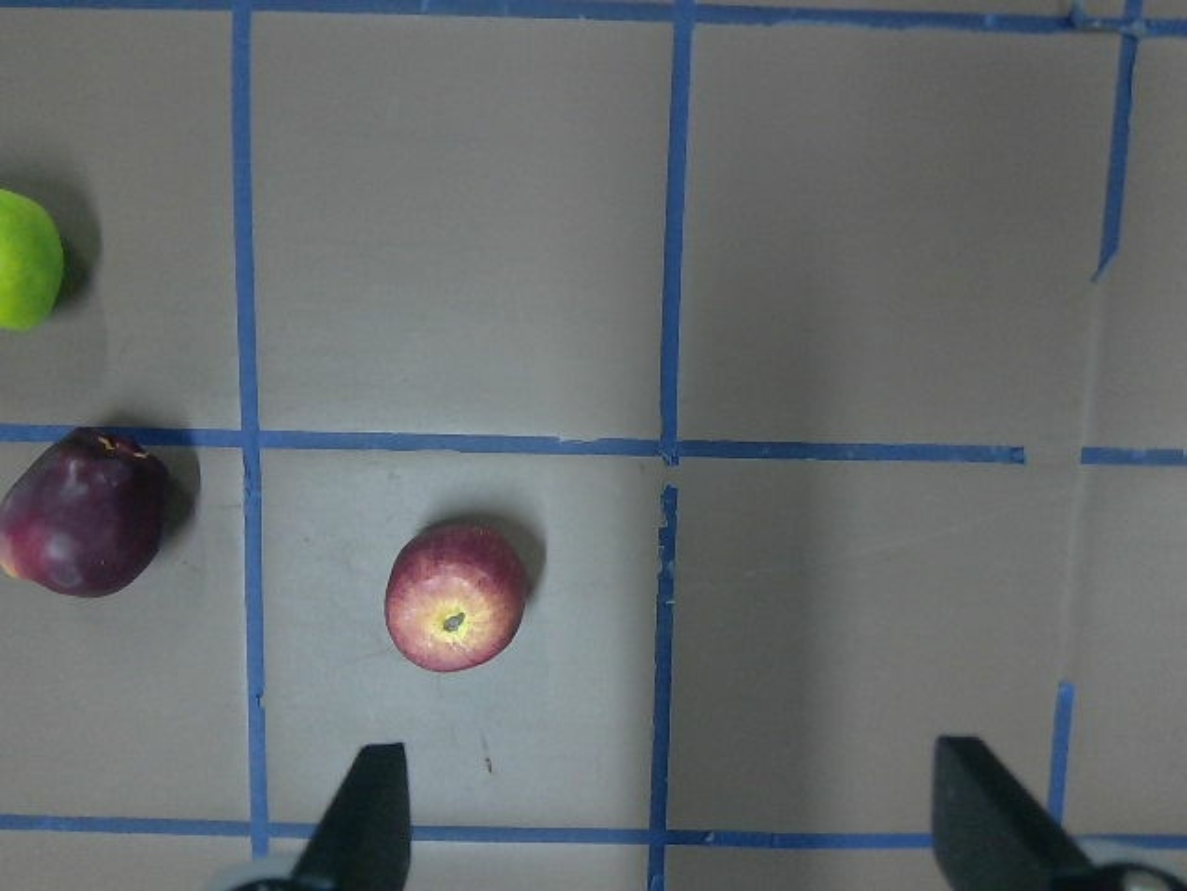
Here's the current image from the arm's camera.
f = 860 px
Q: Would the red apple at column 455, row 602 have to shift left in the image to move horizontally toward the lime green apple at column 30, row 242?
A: yes
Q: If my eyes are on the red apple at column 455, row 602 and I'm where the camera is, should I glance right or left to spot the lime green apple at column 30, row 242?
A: left
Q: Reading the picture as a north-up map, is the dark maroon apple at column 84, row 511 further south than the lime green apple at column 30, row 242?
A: yes
